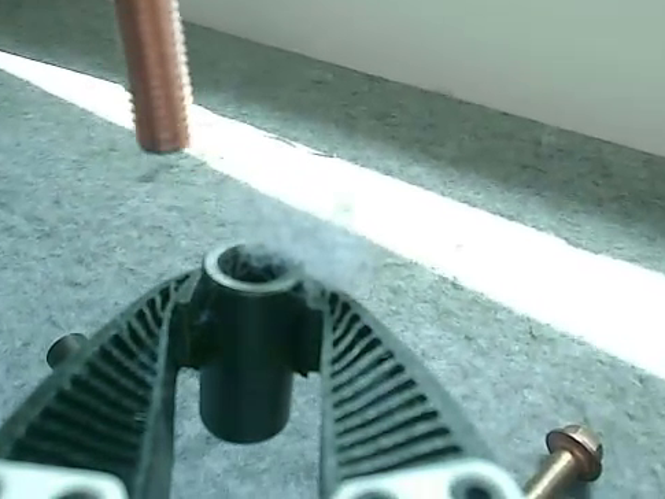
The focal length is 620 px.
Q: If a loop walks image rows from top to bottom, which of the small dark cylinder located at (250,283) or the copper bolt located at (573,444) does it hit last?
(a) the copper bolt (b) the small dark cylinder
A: (a) the copper bolt
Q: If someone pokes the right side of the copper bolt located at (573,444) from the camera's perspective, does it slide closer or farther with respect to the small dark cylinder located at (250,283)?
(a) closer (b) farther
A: (a) closer
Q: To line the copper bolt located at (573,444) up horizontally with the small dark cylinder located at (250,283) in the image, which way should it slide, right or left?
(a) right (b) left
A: (b) left
